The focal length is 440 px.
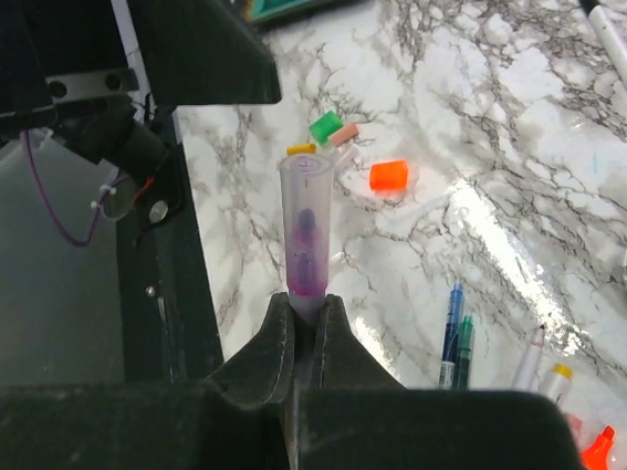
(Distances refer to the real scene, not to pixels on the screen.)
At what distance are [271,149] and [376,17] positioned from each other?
7.53 inches

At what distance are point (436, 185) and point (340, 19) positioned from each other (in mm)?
274

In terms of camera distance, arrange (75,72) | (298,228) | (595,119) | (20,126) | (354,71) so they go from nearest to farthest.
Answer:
1. (298,228)
2. (20,126)
3. (75,72)
4. (595,119)
5. (354,71)

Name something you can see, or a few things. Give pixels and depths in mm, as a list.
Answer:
- slim lilac pen (305,236): 112 mm
- black-and-white marker (614,38): 333 mm

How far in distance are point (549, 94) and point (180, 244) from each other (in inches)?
15.56

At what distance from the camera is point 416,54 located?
0.439 metres

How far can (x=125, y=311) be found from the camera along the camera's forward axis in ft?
1.632

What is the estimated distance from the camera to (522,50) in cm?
38.0

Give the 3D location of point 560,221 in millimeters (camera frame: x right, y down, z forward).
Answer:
(179, -10, 307)

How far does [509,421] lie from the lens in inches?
1.22

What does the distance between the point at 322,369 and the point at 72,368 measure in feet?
1.710

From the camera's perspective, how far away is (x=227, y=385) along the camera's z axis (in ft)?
0.246

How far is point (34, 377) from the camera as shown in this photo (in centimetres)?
53.1

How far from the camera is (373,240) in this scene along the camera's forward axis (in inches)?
14.86

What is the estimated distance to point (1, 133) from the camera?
0.143m

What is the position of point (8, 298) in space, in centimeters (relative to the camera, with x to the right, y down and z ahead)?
(-44.2, 9.1, 63.7)

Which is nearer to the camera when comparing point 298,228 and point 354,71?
point 298,228

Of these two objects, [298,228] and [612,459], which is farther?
[612,459]
